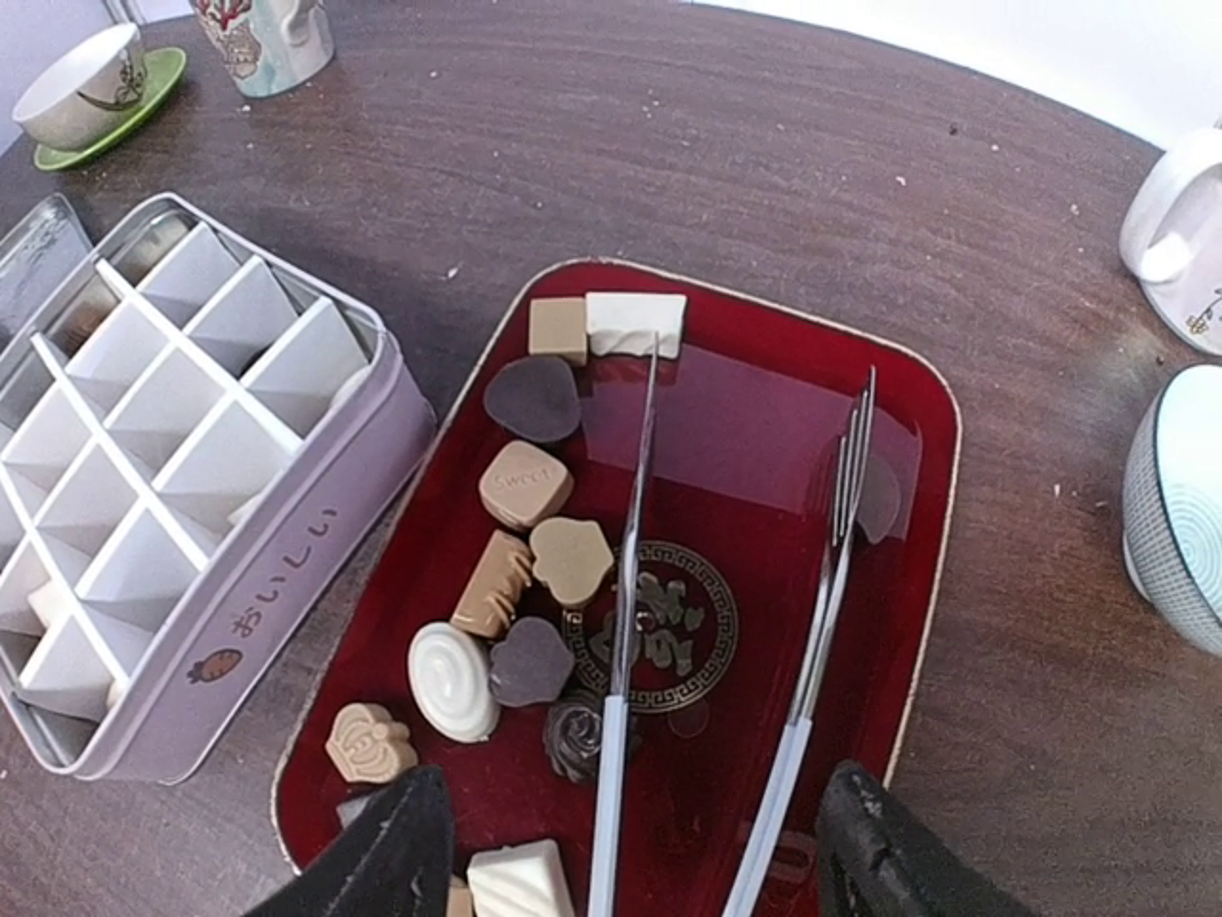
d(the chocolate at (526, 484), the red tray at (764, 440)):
0.084 m.
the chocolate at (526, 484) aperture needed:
0.027 m.
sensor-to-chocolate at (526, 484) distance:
0.209 m.
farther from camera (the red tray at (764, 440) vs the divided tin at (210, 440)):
The red tray.
